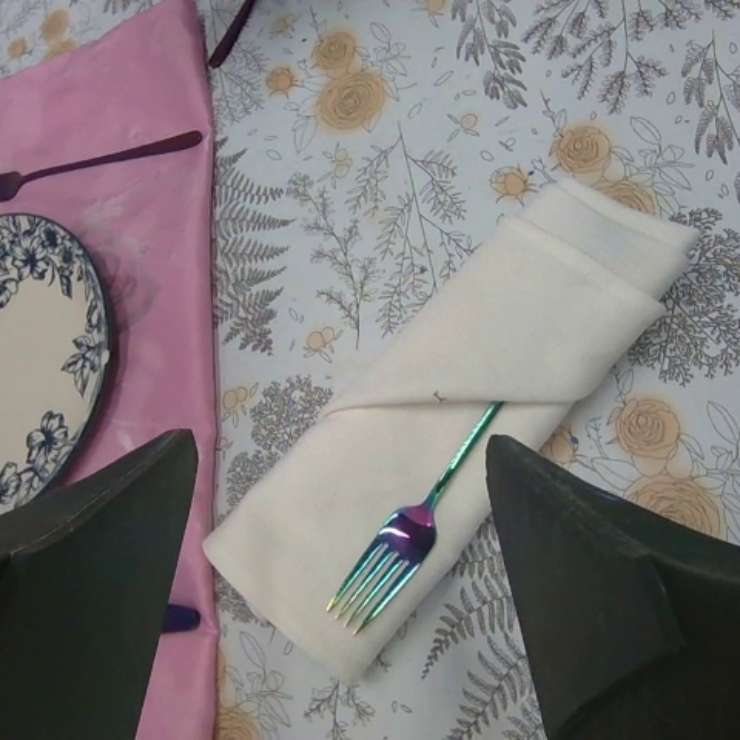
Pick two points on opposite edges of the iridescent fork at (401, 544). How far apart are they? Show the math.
Physical span ≈ 11.9 cm
Edge pixels: (345, 624), (501, 404)
Span in the image = √((501 − 345)² + (624 − 404)²) = 270 px
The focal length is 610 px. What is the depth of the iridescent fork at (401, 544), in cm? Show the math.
Distance = focal length × physical span ÷ span in the image = 610 × 11.9 ÷ 270 = 26.9 cm
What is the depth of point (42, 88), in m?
0.455
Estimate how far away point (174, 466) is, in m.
0.135
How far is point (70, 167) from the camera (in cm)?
42.8
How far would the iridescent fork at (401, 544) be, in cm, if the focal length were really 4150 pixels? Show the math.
Distance = focal length × physical span ÷ span in the image = 4150 × 11.9 ÷ 270 = 182.9 cm
